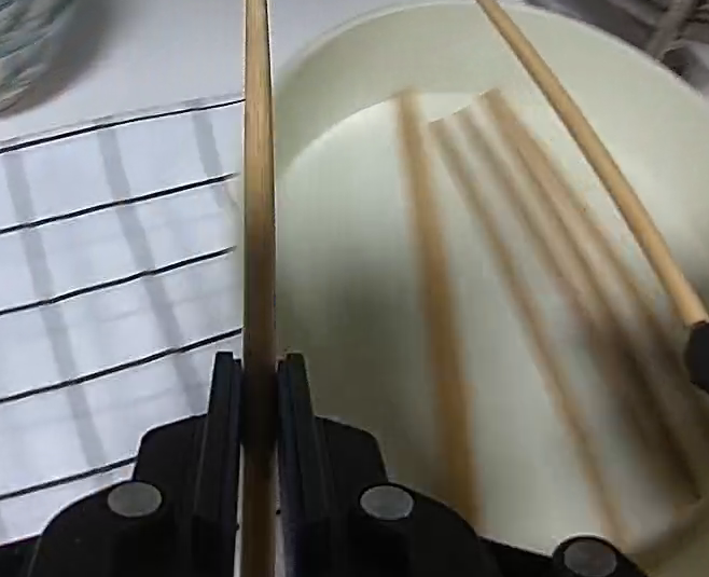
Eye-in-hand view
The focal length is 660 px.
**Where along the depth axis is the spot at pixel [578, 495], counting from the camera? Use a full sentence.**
The spot at pixel [578, 495] is at a depth of 25.6 centimeters.

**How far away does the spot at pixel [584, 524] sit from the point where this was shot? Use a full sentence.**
The spot at pixel [584, 524] is at a depth of 25.0 centimeters.

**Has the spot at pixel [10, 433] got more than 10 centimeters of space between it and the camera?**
yes

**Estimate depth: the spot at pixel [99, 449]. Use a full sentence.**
Looking through the camera, the spot at pixel [99, 449] is about 24.3 centimeters away.

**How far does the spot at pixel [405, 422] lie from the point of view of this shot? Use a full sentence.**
The camera is separated from the spot at pixel [405, 422] by 25.5 centimeters.

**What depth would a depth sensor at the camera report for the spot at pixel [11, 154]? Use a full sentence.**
The camera depth at the spot at pixel [11, 154] is 27.6 centimeters.

